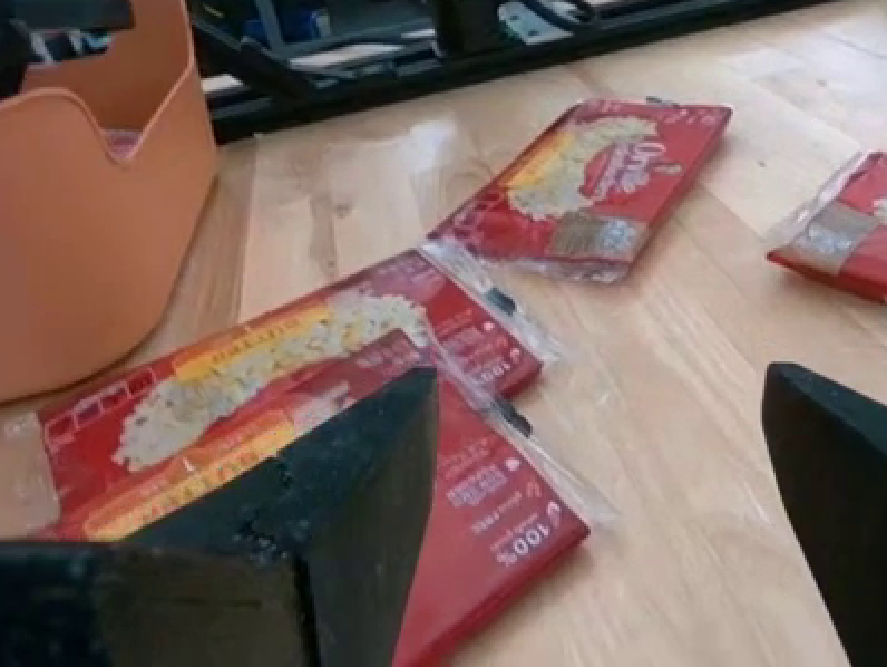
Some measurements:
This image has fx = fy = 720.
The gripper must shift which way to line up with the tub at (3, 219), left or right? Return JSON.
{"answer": "left"}
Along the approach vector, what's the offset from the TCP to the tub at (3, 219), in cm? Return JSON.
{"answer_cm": 13.2}
